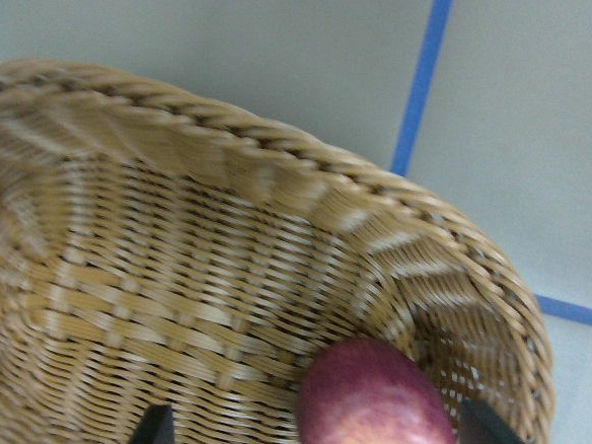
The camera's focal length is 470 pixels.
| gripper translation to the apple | Right: 3.2 cm / down: 3.3 cm / forward: 5.2 cm |
